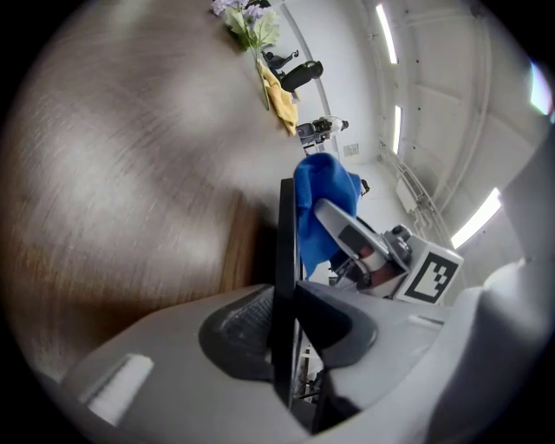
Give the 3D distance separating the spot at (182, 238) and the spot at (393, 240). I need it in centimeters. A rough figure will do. 21 cm
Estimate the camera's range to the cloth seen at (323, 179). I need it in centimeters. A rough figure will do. 15 cm
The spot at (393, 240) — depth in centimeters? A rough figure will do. 13 cm
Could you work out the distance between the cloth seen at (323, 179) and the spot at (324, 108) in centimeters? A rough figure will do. 451 cm
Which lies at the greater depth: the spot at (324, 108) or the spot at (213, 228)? The spot at (324, 108)
